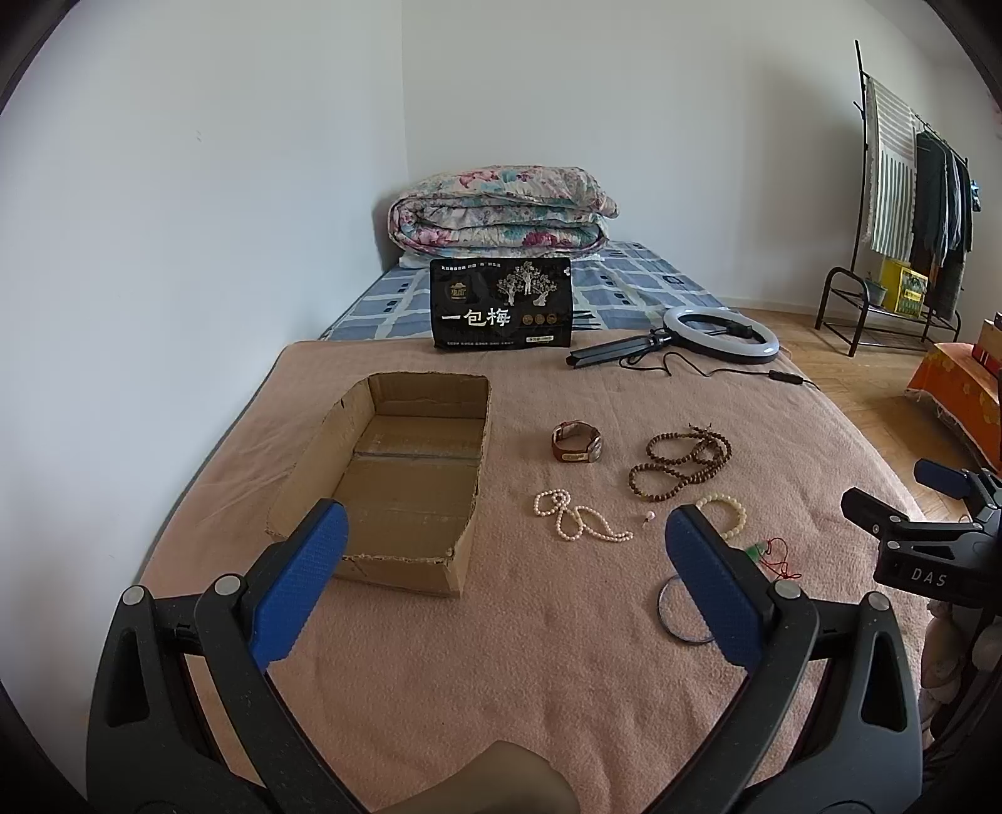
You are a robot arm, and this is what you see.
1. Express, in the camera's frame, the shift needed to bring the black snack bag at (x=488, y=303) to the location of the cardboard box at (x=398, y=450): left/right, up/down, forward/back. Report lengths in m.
Left: 0.098 m, down: 0.214 m and back: 0.191 m.
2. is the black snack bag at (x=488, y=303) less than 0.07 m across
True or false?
False.
